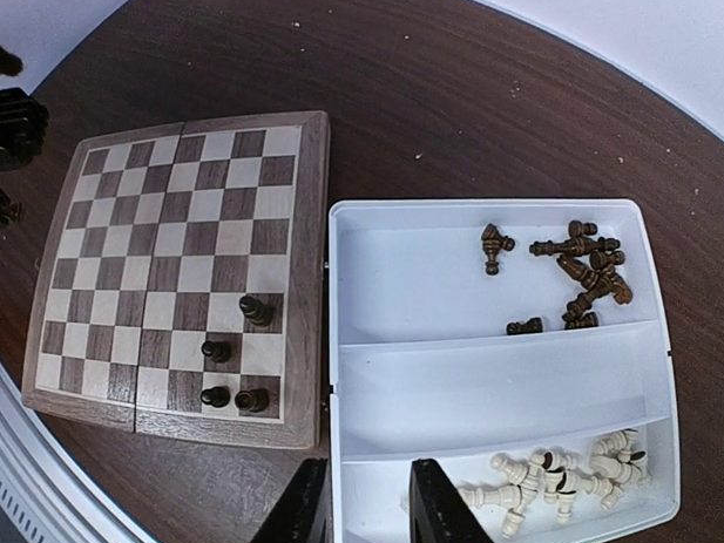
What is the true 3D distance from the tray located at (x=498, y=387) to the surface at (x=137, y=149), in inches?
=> 15.5 inches
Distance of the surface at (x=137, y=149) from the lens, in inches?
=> 13.5 inches
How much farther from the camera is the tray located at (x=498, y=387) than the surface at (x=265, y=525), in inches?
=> 8.7 inches
